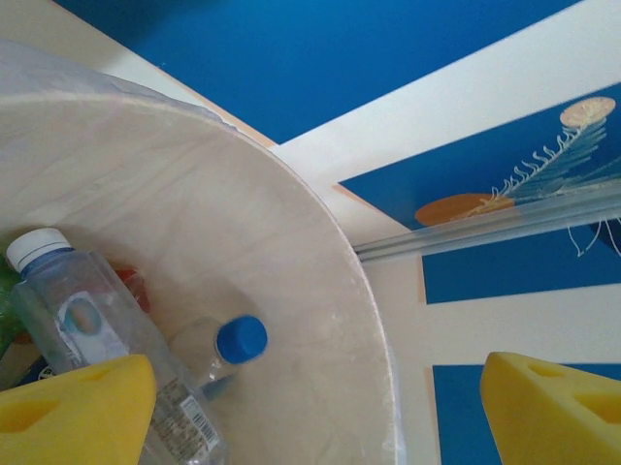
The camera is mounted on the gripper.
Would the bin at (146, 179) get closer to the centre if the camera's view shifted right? No.
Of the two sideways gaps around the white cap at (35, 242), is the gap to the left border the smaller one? Yes.
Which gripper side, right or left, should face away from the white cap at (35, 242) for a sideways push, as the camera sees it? Right.
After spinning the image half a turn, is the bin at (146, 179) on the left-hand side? No.
